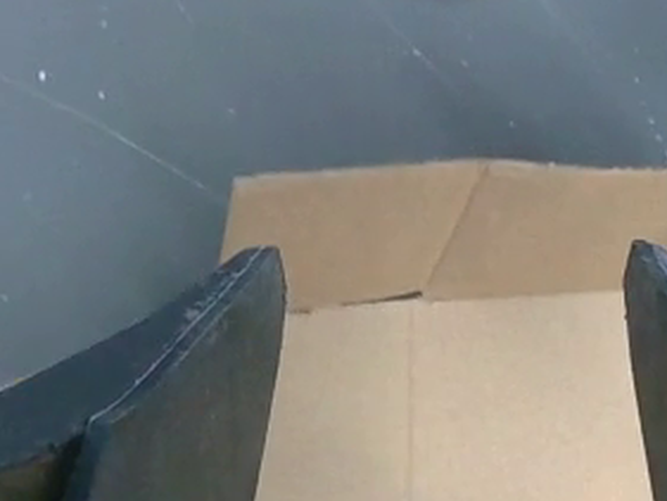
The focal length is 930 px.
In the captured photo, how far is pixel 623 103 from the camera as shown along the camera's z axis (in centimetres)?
39.1

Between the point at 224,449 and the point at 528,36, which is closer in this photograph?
the point at 224,449

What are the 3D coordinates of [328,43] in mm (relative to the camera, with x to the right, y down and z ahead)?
(-2, -82, 365)

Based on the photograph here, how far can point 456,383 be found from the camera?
0.28 meters

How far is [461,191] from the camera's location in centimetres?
22.2

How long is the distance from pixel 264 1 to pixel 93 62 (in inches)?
2.78

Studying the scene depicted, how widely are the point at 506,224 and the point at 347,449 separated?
0.08 meters

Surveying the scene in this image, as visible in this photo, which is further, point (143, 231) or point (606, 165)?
point (606, 165)

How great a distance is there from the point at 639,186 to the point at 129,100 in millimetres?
190

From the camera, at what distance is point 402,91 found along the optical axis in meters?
0.37

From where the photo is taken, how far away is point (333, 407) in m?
0.27

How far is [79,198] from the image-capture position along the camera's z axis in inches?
12.74

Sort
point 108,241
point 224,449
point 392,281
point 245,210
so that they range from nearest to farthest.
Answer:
point 224,449, point 245,210, point 392,281, point 108,241

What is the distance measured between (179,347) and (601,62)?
1.094 feet

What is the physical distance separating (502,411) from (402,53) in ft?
0.53

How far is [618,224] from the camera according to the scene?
0.24 metres

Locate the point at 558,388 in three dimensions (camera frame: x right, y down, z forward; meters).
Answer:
(0.067, 0.041, 0.276)

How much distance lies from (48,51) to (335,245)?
15.9cm

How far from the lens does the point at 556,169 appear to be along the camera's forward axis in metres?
0.22

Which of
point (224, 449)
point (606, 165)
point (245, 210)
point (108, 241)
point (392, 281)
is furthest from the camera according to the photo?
point (606, 165)

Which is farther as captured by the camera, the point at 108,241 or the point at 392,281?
the point at 108,241

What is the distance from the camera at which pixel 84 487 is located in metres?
0.08

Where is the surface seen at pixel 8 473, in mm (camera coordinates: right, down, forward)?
(-22, 15, 67)
